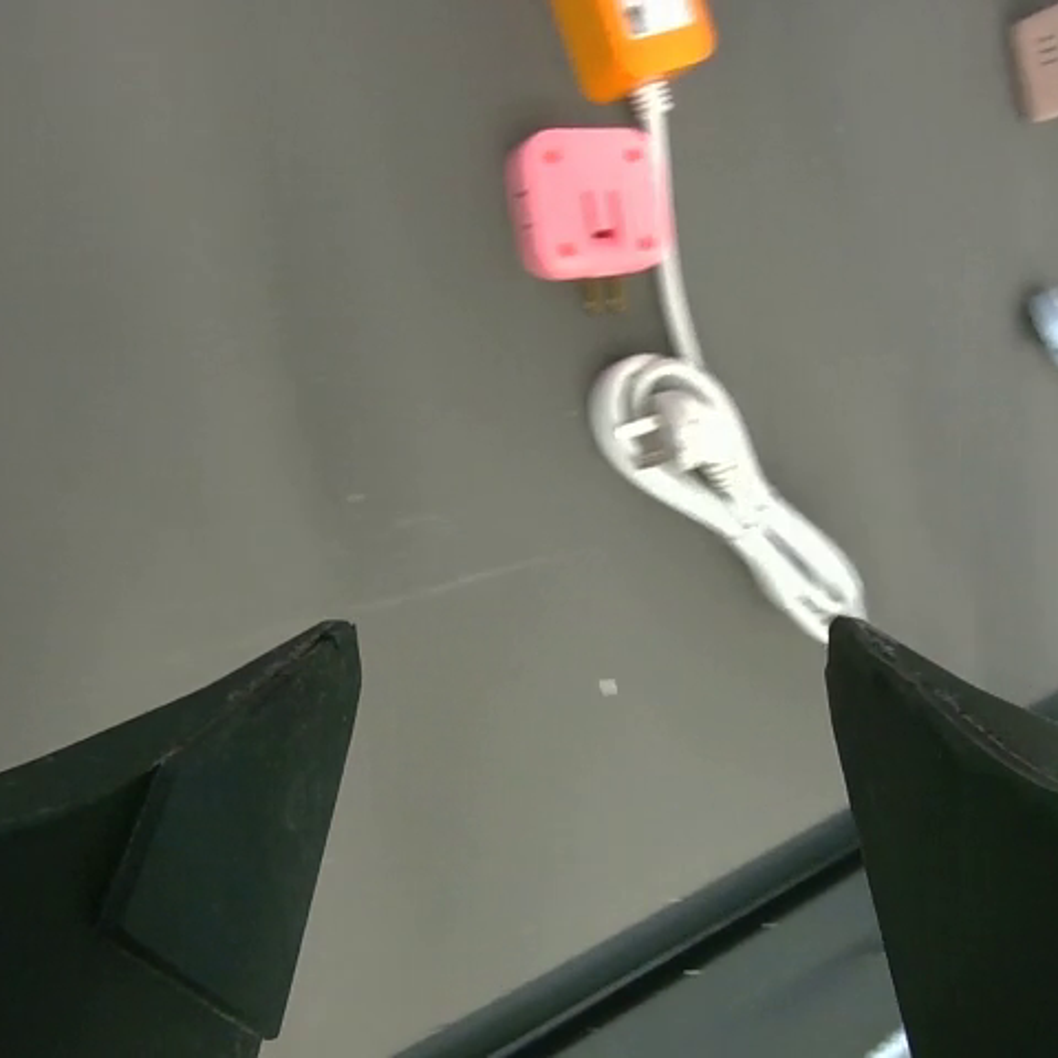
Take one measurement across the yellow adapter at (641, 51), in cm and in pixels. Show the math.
Actual size ≈ 5.9 cm
Opposite edges: (569, 51), (713, 51)
Size in the image = 713 - 569 = 144 px
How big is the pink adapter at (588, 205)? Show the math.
Actual size ≈ 7.0 cm
Opposite edges: (578, 129), (603, 304)
Size in the image = √((603 - 578)² + (304 - 129)²) = 177 px
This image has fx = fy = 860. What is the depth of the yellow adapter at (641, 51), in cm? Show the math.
Distance from the camera = focal length × actual size / size in the image = 860 × 5.9 / 144 = 35.2 cm
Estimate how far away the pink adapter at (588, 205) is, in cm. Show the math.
Distance from the camera = focal length × actual size / size in the image = 860 × 7.0 / 177 = 34.0 cm
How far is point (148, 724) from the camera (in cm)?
9.7
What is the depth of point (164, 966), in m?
0.083
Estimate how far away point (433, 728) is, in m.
0.346
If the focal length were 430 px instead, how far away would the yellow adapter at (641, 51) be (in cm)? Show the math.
Distance from the camera = focal length × actual size / size in the image = 430 × 5.9 / 144 = 17.6 cm
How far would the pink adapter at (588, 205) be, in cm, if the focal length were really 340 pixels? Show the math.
Distance from the camera = focal length × actual size / size in the image = 340 × 7.0 / 177 = 13.4 cm
